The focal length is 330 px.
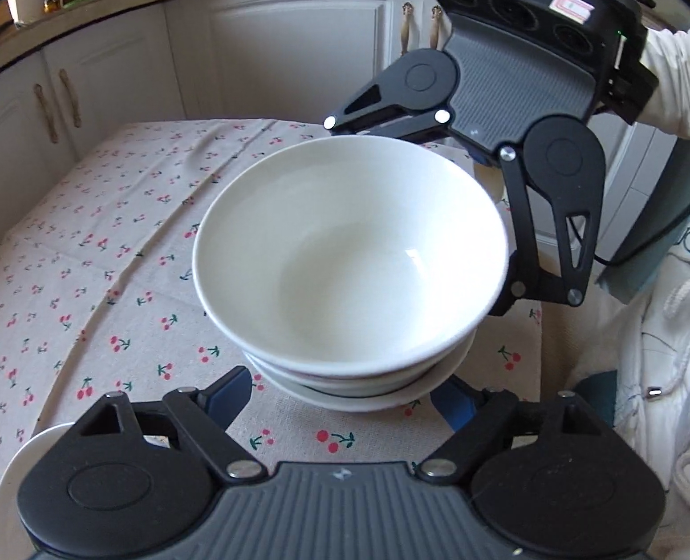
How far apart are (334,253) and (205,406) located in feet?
0.289

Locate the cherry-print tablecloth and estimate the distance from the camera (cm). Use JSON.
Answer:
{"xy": [101, 261], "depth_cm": 23.0}

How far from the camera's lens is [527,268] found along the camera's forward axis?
0.435ft

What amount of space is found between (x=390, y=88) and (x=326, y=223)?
0.087 m

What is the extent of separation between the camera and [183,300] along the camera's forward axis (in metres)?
0.204

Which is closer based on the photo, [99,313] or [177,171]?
[99,313]

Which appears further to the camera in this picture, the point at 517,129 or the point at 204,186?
the point at 204,186

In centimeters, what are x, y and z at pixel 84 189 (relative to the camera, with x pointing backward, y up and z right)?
(-31.0, 11.7, -32.5)

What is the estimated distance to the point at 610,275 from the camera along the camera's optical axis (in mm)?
749

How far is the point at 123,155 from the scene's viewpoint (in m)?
0.355

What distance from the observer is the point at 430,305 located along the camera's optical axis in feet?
0.433

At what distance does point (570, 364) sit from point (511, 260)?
20.2cm

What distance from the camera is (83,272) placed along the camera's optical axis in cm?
22.3

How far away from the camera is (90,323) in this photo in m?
0.189

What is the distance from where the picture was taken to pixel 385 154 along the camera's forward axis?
0.137 metres

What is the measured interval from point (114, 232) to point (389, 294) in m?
0.266

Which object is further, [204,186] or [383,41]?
[383,41]

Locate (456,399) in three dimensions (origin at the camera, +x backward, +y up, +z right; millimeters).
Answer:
(-105, -41, 39)
